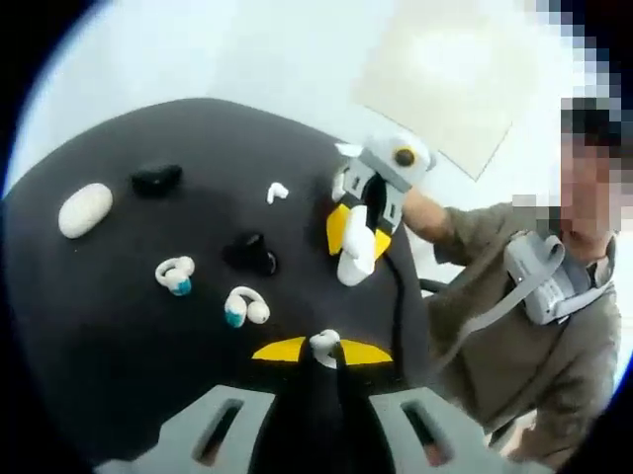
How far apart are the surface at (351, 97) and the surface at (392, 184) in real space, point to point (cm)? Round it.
50 cm
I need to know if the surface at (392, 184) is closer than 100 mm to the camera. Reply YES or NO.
NO
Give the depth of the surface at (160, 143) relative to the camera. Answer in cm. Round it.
22 cm
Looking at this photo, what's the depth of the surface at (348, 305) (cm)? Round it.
16 cm
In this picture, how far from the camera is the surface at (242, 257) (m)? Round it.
0.15 m
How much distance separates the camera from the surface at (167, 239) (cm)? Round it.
13 cm
